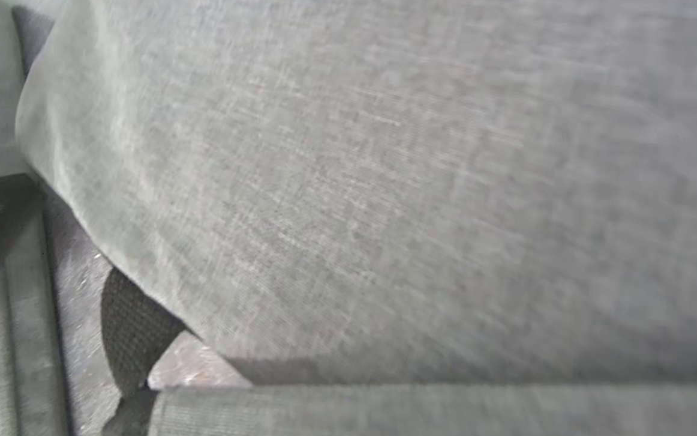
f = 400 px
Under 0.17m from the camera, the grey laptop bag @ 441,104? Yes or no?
Yes.
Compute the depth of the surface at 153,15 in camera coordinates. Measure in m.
0.137m.
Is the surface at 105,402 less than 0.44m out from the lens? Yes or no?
Yes.
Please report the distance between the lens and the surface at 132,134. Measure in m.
0.138m.
